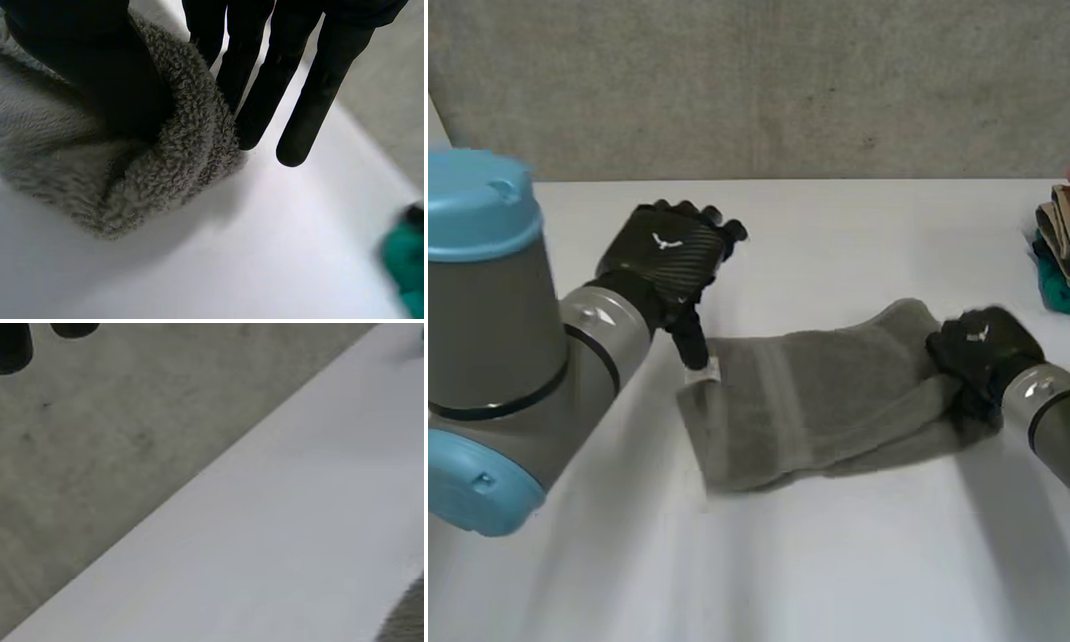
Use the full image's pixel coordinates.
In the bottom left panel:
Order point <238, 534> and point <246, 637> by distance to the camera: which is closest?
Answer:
Point <246, 637>.
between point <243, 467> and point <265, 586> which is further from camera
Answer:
Point <243, 467>.
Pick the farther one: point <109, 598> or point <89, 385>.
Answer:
Point <89, 385>.
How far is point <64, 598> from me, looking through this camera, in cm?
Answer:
About 65.3 cm.
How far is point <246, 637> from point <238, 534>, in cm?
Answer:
About 16.0 cm.
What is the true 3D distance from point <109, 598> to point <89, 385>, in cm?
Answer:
About 24.8 cm.
